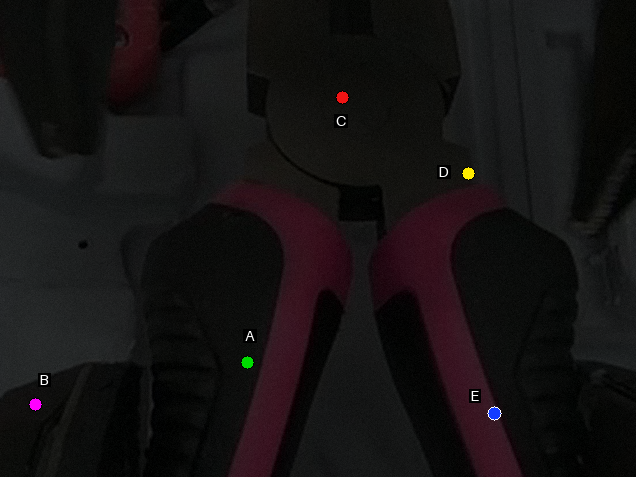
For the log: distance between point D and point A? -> ~3.4 centimeters.
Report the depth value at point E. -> ~8.3 centimeters.
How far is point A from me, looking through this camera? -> ~8.5 centimeters.
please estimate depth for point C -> ~10.7 centimeters.
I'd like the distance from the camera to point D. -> ~10.2 centimeters.
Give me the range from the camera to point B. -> ~8.6 centimeters.
